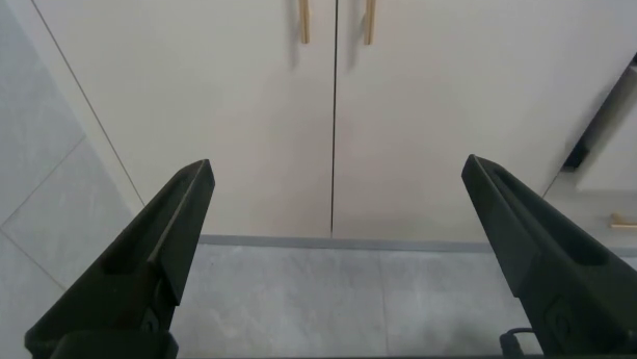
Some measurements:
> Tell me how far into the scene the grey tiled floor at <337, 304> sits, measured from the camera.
approx. 74.0 cm
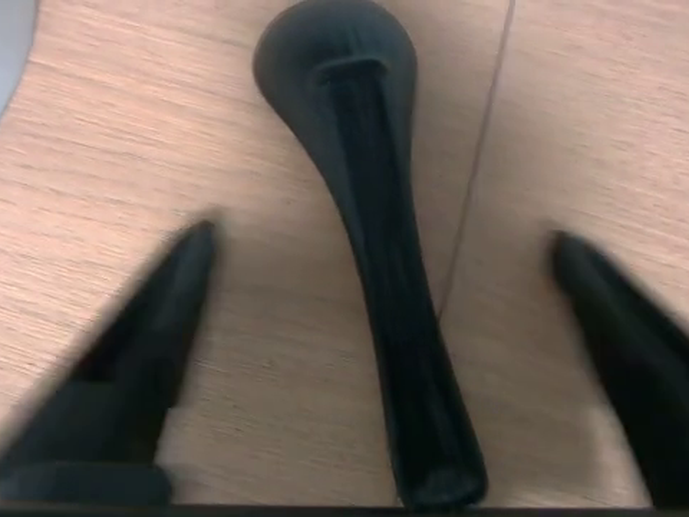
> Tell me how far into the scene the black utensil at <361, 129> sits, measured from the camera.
approx. 13.8 cm
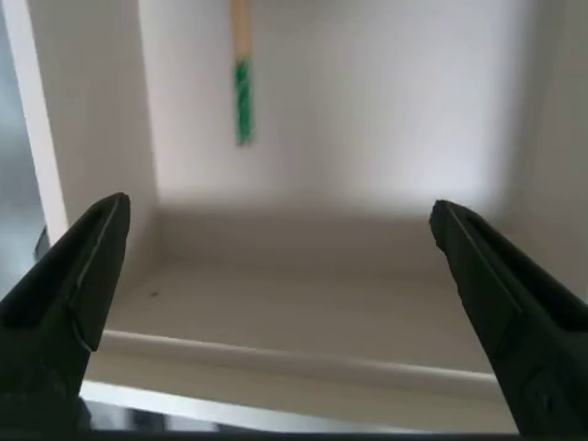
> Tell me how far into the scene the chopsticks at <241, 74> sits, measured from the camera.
approx. 35.3 cm
